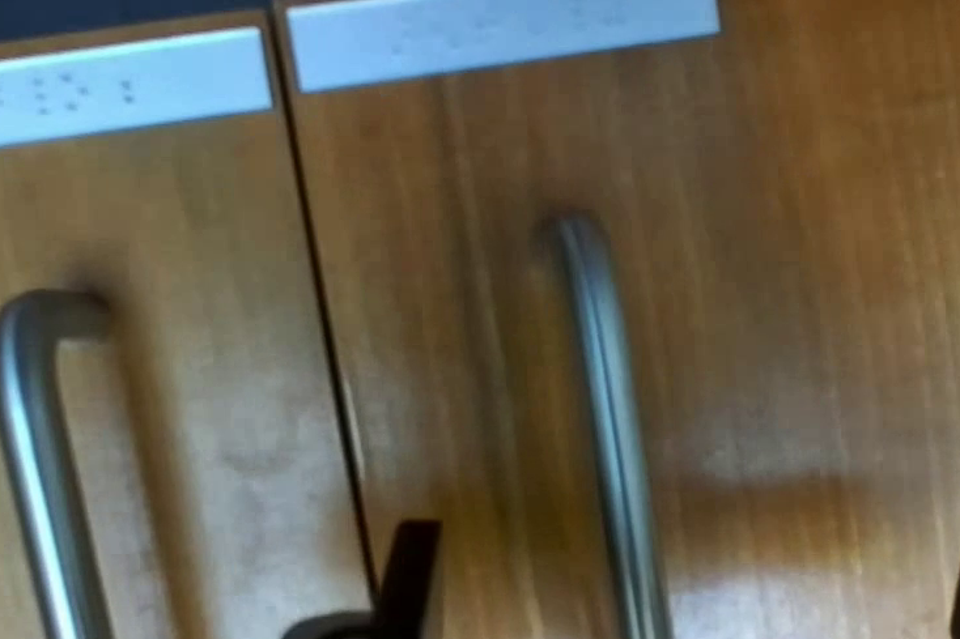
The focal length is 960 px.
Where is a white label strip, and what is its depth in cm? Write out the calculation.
Pixel: (83, 92)
Edges: (46, 55), (57, 139)
Size in the image = √((57 − 46)² + (139 − 55)²) = 85 px
True size ≈ 1.6 cm
Distance from the camera = focal length × true size / size in the image = 960 × 1.6 / 85 = 18.1 cm
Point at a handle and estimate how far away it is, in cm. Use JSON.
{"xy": [47, 318], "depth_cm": 15.7}
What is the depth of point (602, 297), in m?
0.145
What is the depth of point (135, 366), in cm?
18.0
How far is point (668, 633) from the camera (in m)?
0.151
